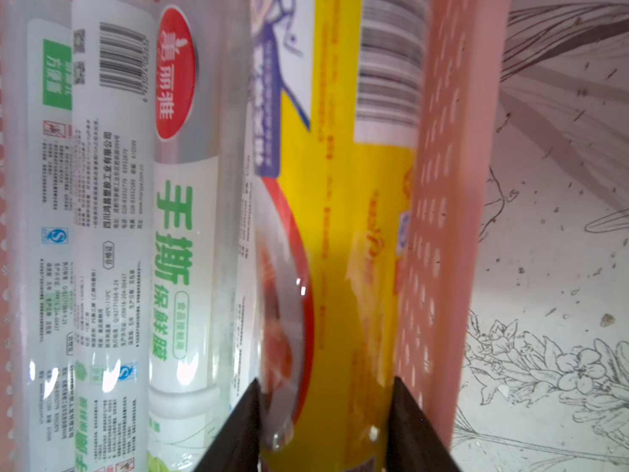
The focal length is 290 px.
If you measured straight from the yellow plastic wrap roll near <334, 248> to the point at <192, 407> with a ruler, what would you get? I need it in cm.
13.1
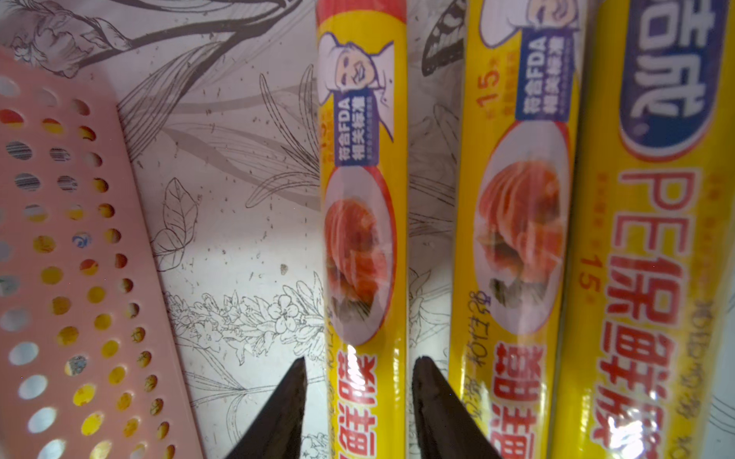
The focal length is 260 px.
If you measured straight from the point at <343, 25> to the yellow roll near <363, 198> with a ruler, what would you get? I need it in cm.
6.1
